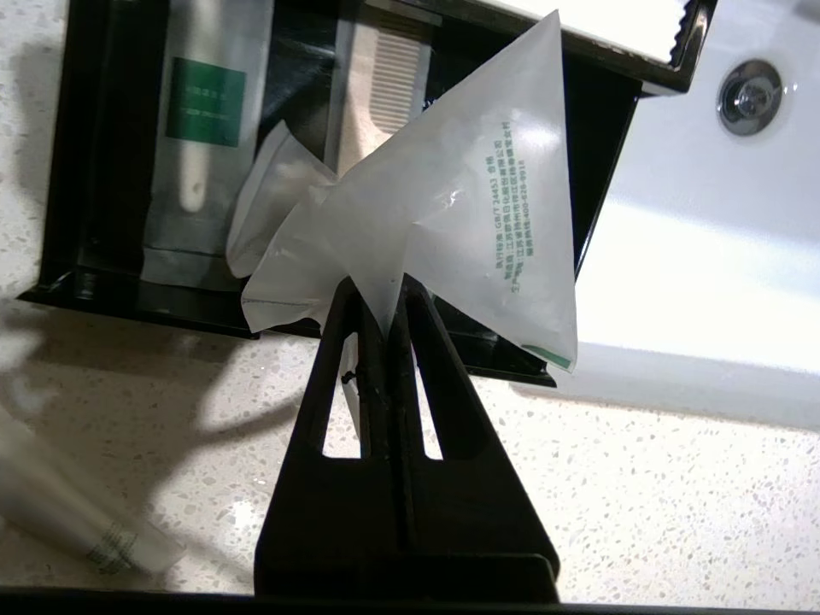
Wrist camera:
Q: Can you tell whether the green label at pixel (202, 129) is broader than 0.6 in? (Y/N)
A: Y.
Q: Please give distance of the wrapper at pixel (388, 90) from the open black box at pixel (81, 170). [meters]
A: About 0.125 m.
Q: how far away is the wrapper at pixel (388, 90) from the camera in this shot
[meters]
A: About 0.228 m.
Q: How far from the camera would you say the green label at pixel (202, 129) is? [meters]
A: About 0.213 m.
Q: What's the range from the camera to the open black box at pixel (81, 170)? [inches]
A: About 8.3 in.
